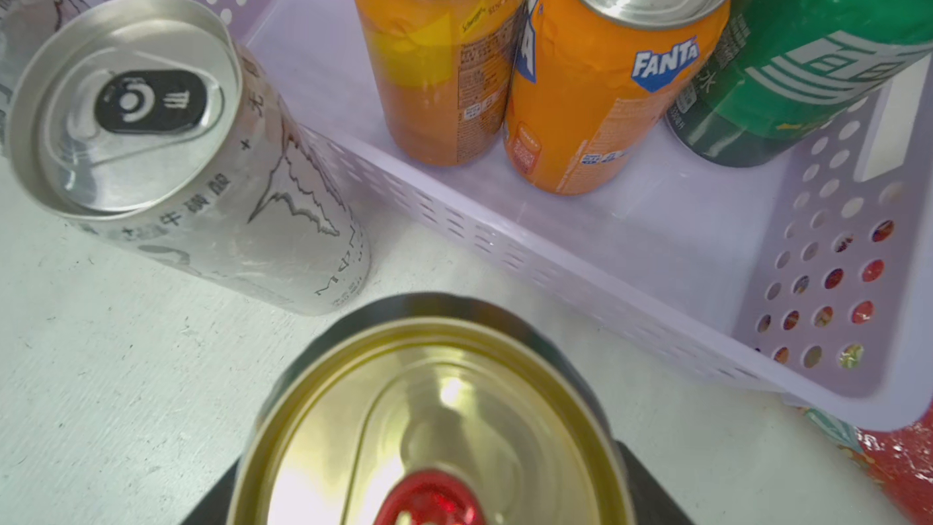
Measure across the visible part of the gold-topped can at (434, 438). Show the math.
Real span ≈ 5.4 cm
Endpoints: (249, 438), (613, 438)
Span in pixels = 613 - 249 = 364 px
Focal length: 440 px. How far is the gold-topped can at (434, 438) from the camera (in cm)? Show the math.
Depth = focal length × real span / span in pixels = 440 × 5.4 / 364 = 6.5 cm
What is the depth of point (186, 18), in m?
0.111
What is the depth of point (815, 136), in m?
0.225
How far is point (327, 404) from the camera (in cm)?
6.8
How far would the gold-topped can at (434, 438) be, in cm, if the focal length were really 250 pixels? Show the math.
Depth = focal length × real span / span in pixels = 250 × 5.4 / 364 = 3.7 cm
